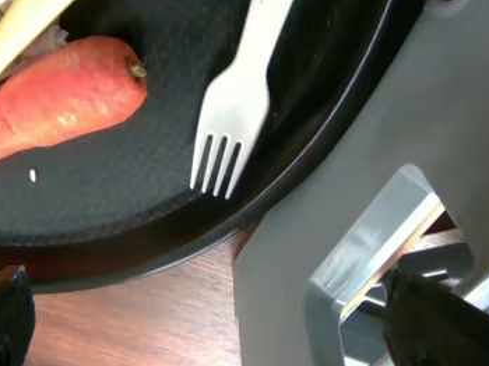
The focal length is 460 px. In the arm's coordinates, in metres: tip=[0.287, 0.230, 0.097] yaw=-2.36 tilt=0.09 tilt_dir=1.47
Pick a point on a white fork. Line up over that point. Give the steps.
White fork: pixel (236, 97)
Spot straight below the gripper: (227, 103)
Gap right in the picture ≈ 0.004 m
Gap up in the picture ≈ 0.004 m
Picture right, in the arm's axes = (cos(yaw), sin(yaw)) = (cos(-2.36), sin(-2.36)) = (-0.710, -0.704)
Picture up, in the arm's axes = (-sin(yaw), cos(yaw)) = (0.704, -0.710)
Move = gap right × picture right + gap up × picture up = 0.004 × (-0.710, -0.704) + 0.004 × (0.704, -0.710) = (0.000, -0.006) m
Target = tip + move = (0.287, 0.230) + (0.000, -0.006) = (0.287, 0.224) m
Length of the move = √(0.000² + (-0.006)²) = 0.006 m
Lined up before moving (within 0.02 m)? 0.006 < 0.02, so yes
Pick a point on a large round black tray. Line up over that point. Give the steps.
Large round black tray: pixel (109, 220)
Spot straight below the gripper: (227, 103)
Gap right in the picture ≈ -0.056 m
Gap up in the picture ≈ -0.070 m
Picture right, in the arm's axes = (cos(yaw), sin(yaw)) = (cos(-2.36), sin(-2.36)) = (-0.710, -0.704)
Picture up, in the arm's axes = (-sin(yaw), cos(yaw)) = (0.704, -0.710)
Move = gap right × picture right + gap up × picture up = -0.056 × (-0.710, -0.704) + (-0.070) × (0.704, -0.710) = (-0.010, 0.089) m
Target = tip + move = (0.287, 0.230) + (-0.010, 0.089) = (0.277, 0.319) m
Length of the move = √((-0.010)² + 0.089²) = 0.090 m
Lined up before moving (within 0.02 m)? 0.090 ≥ 0.02, so no
